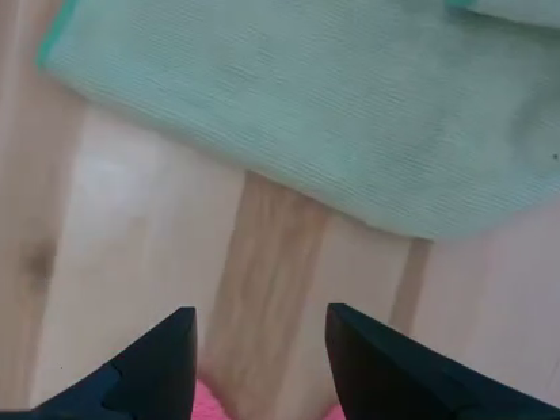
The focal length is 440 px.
Q: If the gripper needs to retreat from the teal hem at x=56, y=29, does it go right or left from the camera's viewpoint?
A: right
Q: Suppose someone nudged the teal hem closer to the gripper. In the camera's view, would it shift right or left?
A: right
